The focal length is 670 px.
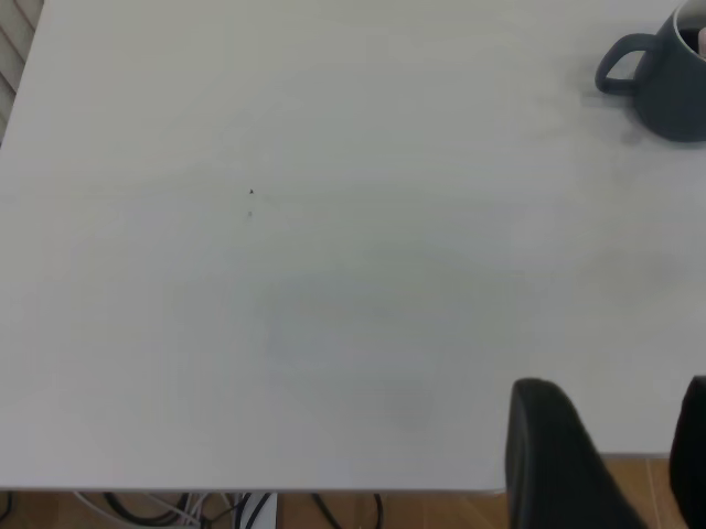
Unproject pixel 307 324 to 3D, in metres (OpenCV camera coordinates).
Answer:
(-0.039, 0.038, 0.492)

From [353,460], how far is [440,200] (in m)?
0.212

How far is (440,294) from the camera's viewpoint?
1.639 feet

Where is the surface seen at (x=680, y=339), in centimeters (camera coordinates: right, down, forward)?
(22.5, 4.8, 48.2)

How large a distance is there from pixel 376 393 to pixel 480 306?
0.100 m

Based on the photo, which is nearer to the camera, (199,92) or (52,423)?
(52,423)

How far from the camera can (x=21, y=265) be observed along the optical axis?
0.517 metres

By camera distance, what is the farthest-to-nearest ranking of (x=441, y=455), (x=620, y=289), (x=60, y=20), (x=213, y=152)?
(x=60, y=20) > (x=213, y=152) > (x=620, y=289) > (x=441, y=455)

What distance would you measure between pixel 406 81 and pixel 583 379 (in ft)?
0.948

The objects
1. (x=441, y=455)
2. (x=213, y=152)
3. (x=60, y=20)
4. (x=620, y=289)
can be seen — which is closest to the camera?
(x=441, y=455)

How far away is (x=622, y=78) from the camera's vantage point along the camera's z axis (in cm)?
57.6

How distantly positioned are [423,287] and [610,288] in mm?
137

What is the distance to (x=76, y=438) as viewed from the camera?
461 mm

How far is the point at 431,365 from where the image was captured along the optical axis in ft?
1.565

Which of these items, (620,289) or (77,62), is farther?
(77,62)

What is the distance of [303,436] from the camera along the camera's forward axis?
18.03 inches

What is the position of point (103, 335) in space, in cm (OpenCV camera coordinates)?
(-18.6, 4.6, 49.1)

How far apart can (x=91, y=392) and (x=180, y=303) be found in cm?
8.6

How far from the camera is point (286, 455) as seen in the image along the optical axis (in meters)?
0.453

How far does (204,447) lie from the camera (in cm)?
45.6

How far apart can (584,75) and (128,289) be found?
1.356ft

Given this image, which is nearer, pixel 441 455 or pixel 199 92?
pixel 441 455

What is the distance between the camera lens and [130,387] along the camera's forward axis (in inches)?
18.69
